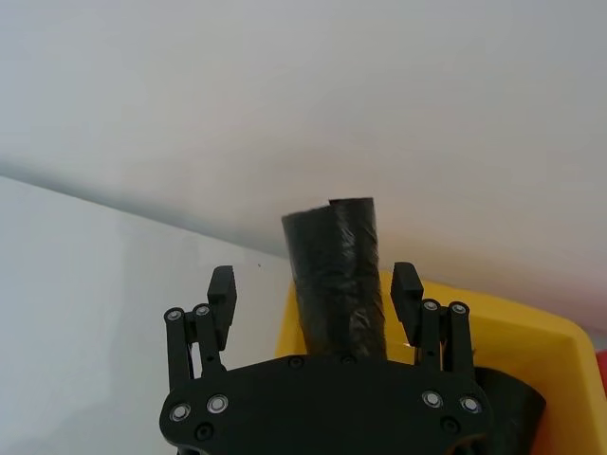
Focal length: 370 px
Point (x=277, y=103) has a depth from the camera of 20.7 cm.
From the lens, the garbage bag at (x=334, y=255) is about 17.8 cm away.
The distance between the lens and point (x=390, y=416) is 9.5 cm.
